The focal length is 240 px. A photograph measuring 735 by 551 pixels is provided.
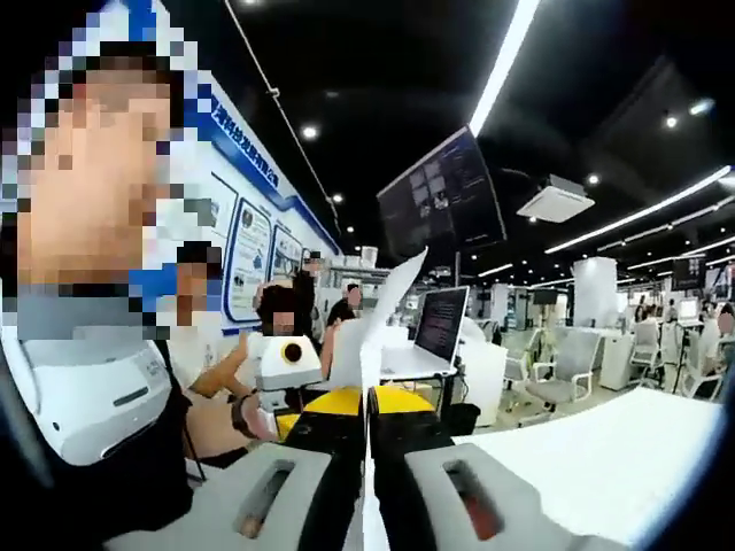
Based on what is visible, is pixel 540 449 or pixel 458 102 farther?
pixel 458 102

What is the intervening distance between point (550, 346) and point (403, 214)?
2.262 metres

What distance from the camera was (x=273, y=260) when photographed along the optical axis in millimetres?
2651

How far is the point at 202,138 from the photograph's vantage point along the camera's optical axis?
3.979 feet

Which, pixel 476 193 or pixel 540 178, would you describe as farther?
pixel 540 178

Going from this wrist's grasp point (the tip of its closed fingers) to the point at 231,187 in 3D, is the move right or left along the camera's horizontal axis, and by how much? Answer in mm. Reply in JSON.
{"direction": "left", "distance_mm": 1157}

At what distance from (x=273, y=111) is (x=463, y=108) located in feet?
6.219

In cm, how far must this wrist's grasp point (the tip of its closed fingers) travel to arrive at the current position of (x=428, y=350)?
73.6

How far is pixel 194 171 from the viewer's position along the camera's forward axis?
121.5cm

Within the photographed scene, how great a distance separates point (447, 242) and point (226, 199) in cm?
175.1

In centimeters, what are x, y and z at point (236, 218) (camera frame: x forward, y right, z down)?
(183.0, -113.6, -52.5)

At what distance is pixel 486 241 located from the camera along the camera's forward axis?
24.09 inches

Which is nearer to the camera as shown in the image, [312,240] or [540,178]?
[540,178]

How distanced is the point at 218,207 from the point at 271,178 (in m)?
0.992

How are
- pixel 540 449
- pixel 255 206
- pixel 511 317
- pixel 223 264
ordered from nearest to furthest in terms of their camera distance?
pixel 540 449 < pixel 223 264 < pixel 255 206 < pixel 511 317

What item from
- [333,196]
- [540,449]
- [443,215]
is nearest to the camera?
[540,449]

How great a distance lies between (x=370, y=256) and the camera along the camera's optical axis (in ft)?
16.074

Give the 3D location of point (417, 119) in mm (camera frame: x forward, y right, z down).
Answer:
(2073, 514, -1647)

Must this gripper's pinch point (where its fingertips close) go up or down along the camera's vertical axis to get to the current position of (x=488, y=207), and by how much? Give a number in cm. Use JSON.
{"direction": "up", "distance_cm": 25.1}

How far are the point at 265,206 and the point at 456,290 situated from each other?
2.315 meters

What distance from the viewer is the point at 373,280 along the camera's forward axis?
5.086m

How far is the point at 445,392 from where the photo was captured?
786 millimetres

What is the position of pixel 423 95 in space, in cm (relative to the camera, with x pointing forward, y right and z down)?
(172.5, 51.3, -169.9)

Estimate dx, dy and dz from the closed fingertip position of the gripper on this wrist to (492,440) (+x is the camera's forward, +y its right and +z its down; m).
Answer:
(0.313, 0.294, 0.340)

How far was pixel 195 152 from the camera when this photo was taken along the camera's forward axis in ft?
3.872

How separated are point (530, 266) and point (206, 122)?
264.19 inches

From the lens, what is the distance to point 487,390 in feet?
5.844
